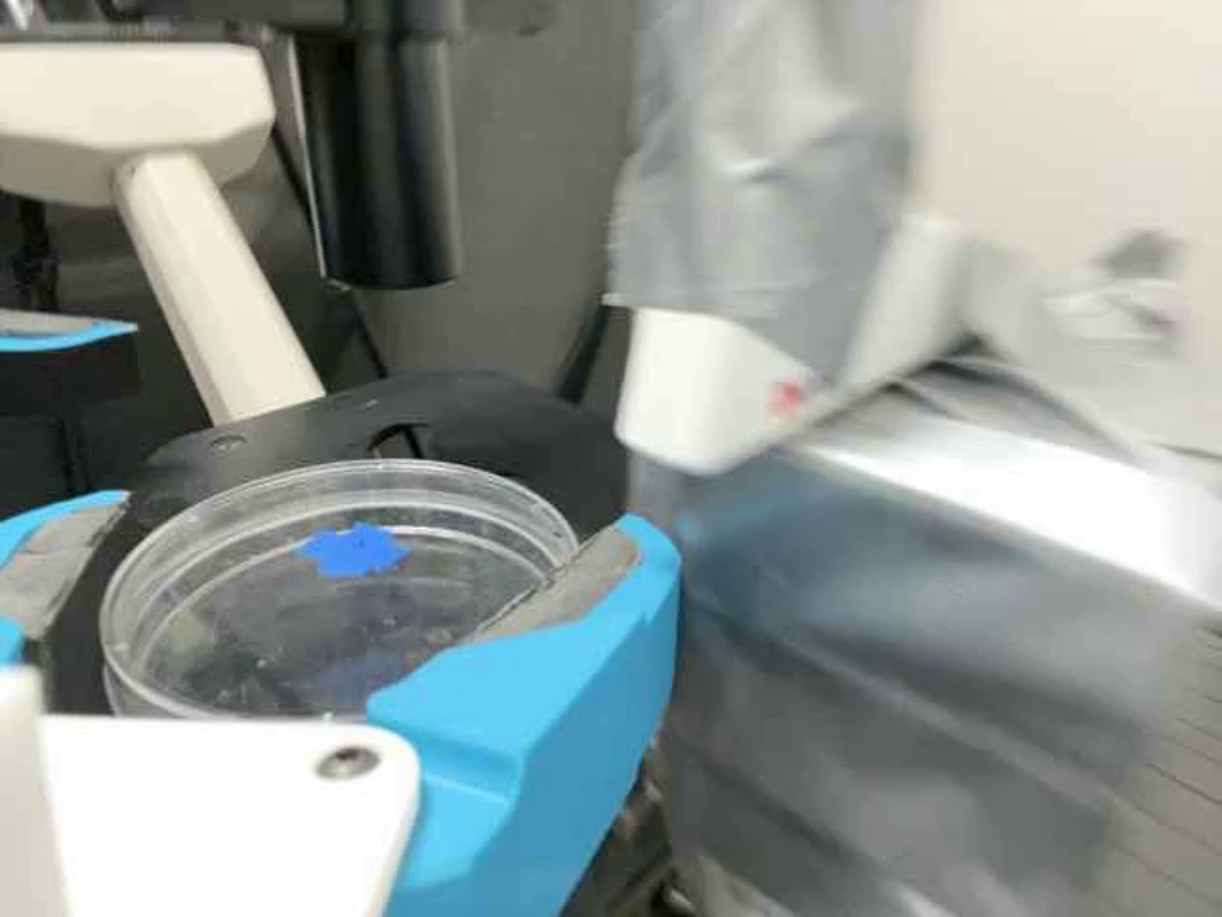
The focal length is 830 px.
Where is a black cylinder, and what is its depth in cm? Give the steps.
Position in the image: (375, 90)
Edges: (311, 164), (452, 152)
Span in the image = √((452 - 311)² + (164 - 152)²) = 142 px
Real span ≈ 4.2 cm
Depth = focal length · real span / span in the image = 830 · 4.2 / 142 = 24.5 cm
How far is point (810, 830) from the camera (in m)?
0.170
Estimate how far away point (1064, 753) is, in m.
0.129
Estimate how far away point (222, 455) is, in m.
0.327
